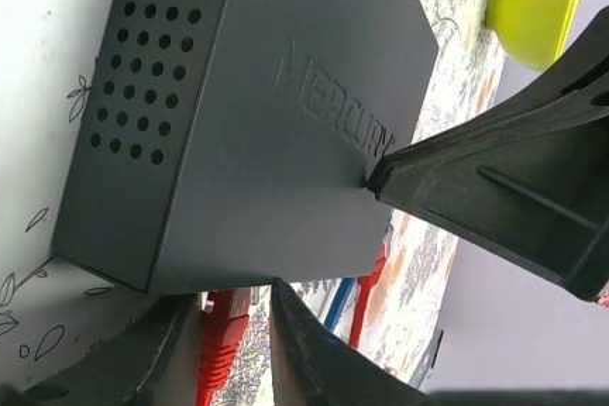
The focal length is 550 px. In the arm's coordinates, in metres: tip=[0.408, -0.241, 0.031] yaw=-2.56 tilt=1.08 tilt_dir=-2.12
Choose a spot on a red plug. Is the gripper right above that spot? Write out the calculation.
Red plug: pixel (226, 323)
Where the gripper would land: (233, 293)
Error right in the image ~ -0.011 m
Error up in the image ~ -0.001 m
Image right, in the arm's axes = (cos(yaw), sin(yaw)) = (cos(-2.56), sin(-2.56)) = (-0.836, -0.549)
Image up, in the arm's axes = (-sin(yaw), cos(yaw)) = (0.549, -0.836)
Move = error right * image right + error up * image up = -0.011 * (-0.836, -0.549) + (-0.001) * (0.549, -0.836) = (0.009, 0.007) m
Target = tip + move = (0.408, -0.241) + (0.009, 0.007) = (0.417, -0.234) m
Length of the move = sqrt(0.009**2 + 0.007**2) = 0.011 m
Lined up (within 0.02 m)? 0.011 < 0.02, so yes
